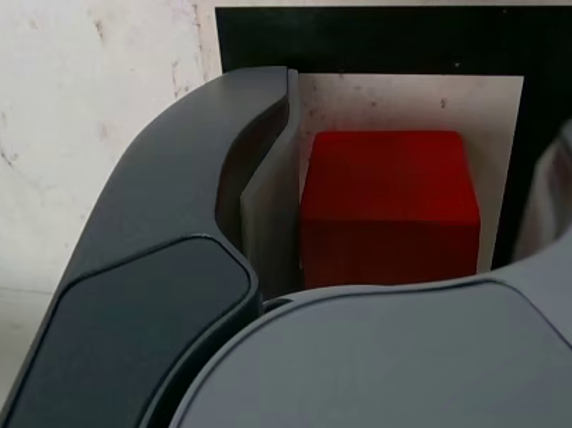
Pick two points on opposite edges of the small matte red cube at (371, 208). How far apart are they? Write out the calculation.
Actual span ≈ 3.8 cm
Edge pixels: (301, 210), (476, 207)
Span in the image = √((476 − 301)² + (210 − 207)²) = 175 px
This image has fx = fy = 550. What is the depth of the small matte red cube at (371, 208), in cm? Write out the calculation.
Depth = focal length × actual span / span in the image = 550 × 3.8 / 175 = 11.9 cm
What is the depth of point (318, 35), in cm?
14.1
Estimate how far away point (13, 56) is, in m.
0.16
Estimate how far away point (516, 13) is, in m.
0.13
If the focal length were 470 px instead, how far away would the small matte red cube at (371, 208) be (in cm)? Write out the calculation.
Depth = focal length × actual span / span in the image = 470 × 3.8 / 175 = 10.2 cm
